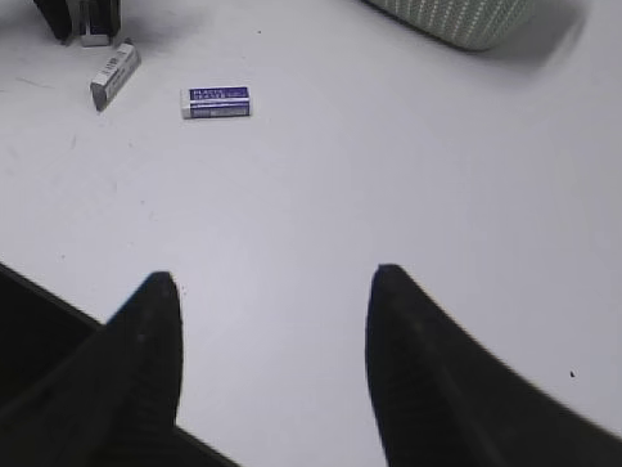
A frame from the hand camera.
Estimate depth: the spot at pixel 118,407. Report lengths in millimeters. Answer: About 77 millimeters.
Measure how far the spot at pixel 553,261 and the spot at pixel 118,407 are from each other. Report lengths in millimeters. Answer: About 364 millimeters.
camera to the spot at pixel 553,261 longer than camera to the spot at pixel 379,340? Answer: Yes.
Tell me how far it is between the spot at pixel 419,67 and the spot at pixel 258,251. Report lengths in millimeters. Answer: About 208 millimeters.
